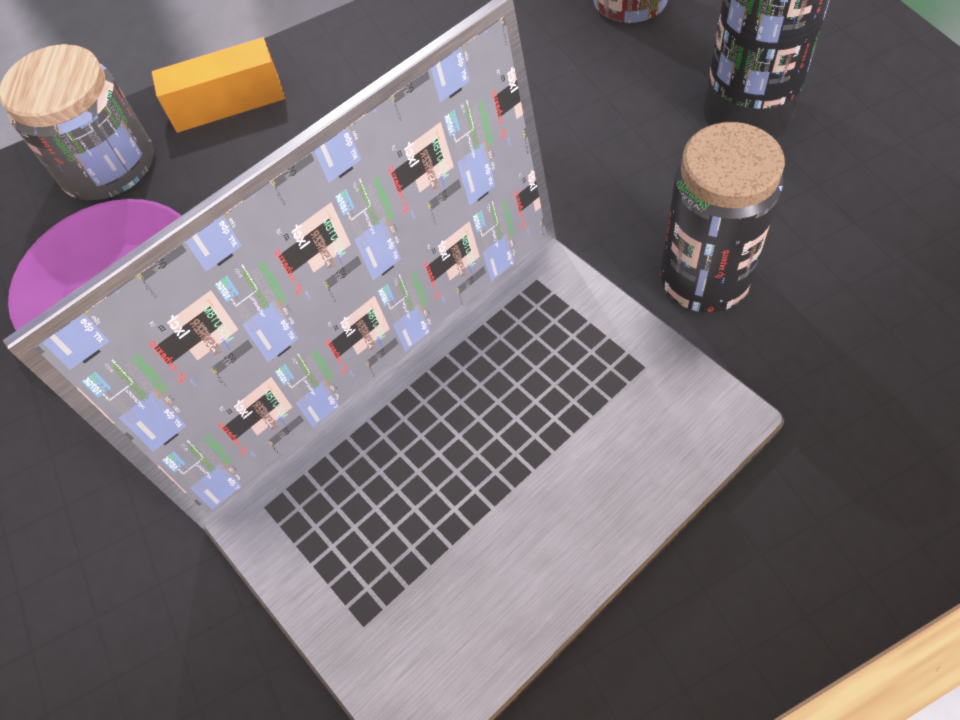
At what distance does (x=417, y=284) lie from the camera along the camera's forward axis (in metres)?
0.591

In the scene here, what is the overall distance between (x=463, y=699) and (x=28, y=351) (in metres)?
0.312

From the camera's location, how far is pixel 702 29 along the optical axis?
79.0 cm

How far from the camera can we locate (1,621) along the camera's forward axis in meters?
0.572

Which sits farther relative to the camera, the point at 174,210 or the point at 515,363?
the point at 174,210

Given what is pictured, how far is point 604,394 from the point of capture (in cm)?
60.0

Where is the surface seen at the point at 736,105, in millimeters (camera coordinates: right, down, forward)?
(209, -207, 687)

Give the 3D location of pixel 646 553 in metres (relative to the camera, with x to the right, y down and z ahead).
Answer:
(0.107, 0.124, 0.541)

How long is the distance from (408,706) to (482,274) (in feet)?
0.997

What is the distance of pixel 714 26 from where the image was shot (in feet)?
2.593

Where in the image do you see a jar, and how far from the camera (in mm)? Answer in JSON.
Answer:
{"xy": [720, 215], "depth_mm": 537}

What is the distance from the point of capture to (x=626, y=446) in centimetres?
57.9

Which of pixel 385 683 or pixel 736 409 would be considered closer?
pixel 385 683

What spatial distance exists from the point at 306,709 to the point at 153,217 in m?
0.424

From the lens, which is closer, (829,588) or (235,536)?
(829,588)

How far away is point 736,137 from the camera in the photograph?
0.543m

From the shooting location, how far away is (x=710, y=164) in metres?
0.534

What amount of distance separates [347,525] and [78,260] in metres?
0.350
